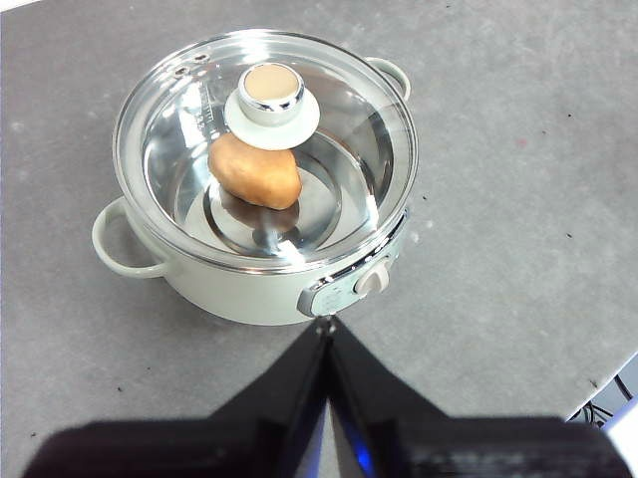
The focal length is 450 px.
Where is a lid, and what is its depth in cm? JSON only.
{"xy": [213, 89], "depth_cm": 41.4}
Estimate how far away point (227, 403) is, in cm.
8.4
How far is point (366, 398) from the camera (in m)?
0.09
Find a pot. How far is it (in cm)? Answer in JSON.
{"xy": [255, 264], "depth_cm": 31.1}
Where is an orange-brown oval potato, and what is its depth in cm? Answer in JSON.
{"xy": [262, 176], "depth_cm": 39.2}
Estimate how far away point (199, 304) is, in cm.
39.0
